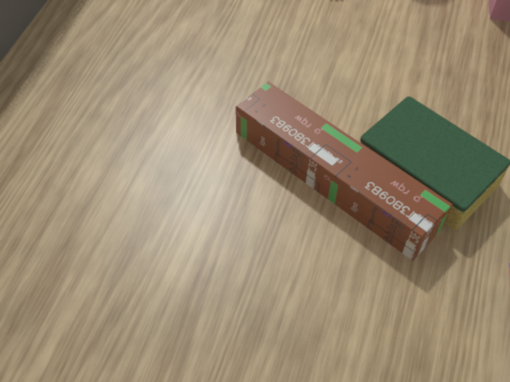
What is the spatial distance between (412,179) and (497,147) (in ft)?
0.394

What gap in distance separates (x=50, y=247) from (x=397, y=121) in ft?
1.027

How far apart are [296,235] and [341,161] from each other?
7.2cm

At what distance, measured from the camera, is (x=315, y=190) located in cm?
60.4

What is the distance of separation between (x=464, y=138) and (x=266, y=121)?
0.559 ft

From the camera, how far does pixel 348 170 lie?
0.572 metres

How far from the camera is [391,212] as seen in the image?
21.57 inches

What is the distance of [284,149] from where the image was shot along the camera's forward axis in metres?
0.599

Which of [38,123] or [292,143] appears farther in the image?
[38,123]

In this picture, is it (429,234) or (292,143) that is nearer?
(429,234)

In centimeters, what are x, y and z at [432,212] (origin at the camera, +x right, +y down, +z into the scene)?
(14.0, 1.7, 54.8)

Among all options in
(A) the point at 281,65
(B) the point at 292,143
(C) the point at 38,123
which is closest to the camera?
(B) the point at 292,143

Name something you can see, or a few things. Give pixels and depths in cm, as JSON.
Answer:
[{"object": "sponge", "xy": [438, 157], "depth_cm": 58.5}]

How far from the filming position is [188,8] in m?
0.745

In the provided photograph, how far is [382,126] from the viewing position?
0.604m

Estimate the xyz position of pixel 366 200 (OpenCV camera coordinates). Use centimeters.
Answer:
(8.9, 0.8, 55.8)

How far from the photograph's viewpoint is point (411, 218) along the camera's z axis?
0.545 metres

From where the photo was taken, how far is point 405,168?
578mm
